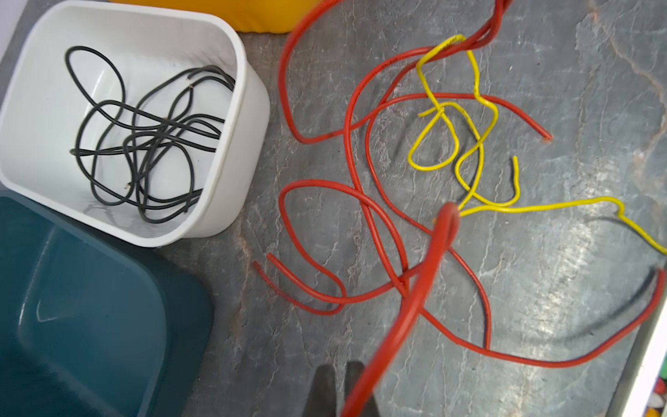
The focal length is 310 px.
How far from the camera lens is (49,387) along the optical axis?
28.5 centimetres

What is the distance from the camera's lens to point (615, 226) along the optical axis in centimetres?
19.4

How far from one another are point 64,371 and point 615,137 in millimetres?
493

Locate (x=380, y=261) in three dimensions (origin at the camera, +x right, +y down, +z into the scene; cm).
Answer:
(3.6, 3.7, 23.1)

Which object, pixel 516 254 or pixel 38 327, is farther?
pixel 38 327

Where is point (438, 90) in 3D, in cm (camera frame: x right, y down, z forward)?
(8.1, -8.4, 23.7)

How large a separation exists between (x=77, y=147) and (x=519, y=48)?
1.206ft

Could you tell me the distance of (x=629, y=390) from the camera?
0.604 ft

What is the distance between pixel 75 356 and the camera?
11.69 inches

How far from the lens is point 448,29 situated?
0.24 meters

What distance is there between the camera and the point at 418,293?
6.3 centimetres

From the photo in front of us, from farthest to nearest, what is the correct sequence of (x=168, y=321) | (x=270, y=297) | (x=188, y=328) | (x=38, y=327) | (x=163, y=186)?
(x=38, y=327) > (x=163, y=186) > (x=270, y=297) > (x=188, y=328) > (x=168, y=321)

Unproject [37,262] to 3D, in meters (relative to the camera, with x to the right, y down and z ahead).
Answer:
(-0.308, 0.053, 0.320)

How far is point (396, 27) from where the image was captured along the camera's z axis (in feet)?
0.83

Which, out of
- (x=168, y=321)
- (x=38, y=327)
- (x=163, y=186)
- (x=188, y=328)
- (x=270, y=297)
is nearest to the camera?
(x=168, y=321)

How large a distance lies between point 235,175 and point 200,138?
86 millimetres

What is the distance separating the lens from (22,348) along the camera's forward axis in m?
0.31

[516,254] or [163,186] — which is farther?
[163,186]

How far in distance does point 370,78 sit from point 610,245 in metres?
0.20

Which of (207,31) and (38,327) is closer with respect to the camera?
(207,31)

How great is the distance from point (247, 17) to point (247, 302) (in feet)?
0.73

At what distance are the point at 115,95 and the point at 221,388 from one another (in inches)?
11.73

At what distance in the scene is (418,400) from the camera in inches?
8.35
